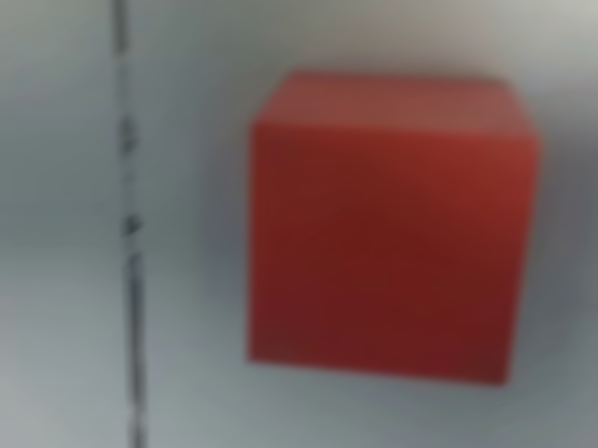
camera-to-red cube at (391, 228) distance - 12.7 cm
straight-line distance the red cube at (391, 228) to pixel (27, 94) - 8.0 cm
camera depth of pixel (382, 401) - 18.6 cm
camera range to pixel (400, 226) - 12.7 cm
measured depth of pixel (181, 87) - 16.4 cm
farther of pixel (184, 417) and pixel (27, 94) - Pixel (184, 417)
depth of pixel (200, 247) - 17.7 cm
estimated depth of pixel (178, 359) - 18.7 cm
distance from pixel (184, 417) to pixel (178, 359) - 1.4 cm
